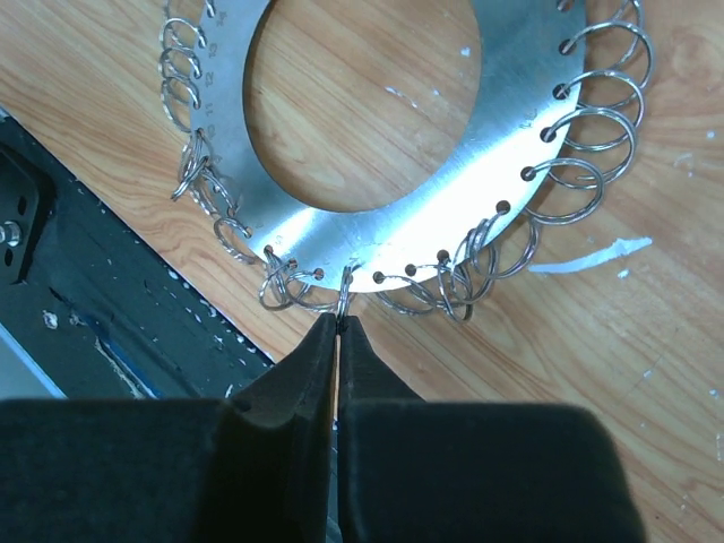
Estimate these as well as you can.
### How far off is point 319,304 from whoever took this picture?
approx. 17.4 cm

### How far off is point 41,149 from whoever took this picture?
approx. 22.8 cm

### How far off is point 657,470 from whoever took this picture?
approx. 13.5 cm

